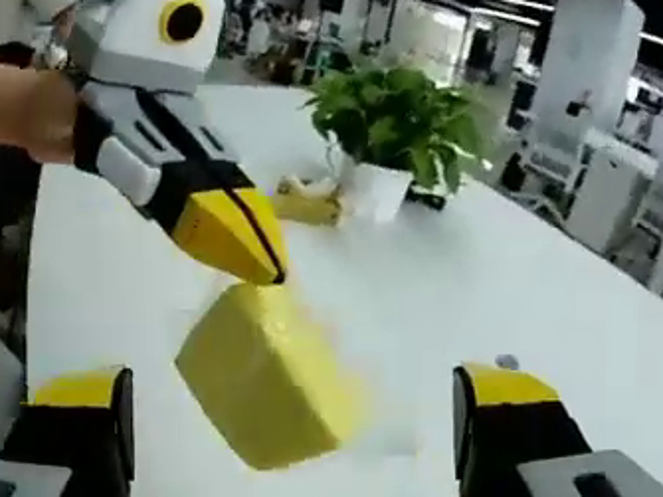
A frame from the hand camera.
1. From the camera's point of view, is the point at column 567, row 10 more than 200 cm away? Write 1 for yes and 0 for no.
1
